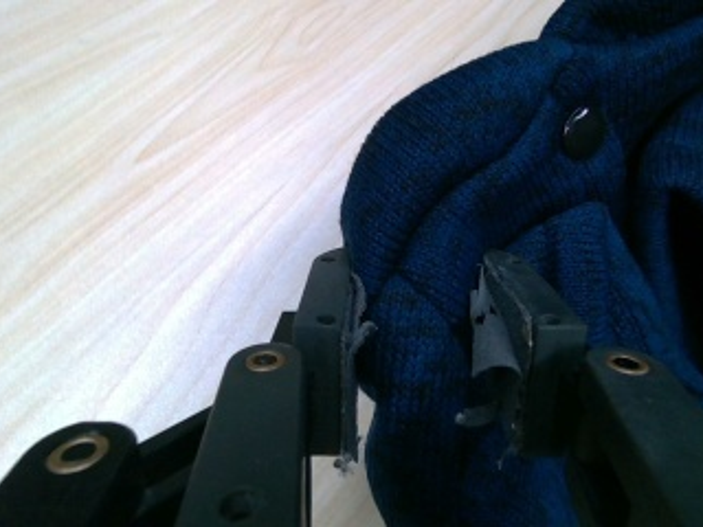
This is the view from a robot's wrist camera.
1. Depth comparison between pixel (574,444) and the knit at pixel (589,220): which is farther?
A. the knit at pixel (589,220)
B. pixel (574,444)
A
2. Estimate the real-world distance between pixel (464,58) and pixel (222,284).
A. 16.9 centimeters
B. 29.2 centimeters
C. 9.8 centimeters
A
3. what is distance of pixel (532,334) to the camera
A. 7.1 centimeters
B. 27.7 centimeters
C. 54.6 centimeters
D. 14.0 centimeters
A
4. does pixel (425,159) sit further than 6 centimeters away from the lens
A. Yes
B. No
A
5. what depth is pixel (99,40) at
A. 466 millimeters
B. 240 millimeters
B
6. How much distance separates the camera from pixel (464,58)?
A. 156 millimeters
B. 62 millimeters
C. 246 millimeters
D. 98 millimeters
C
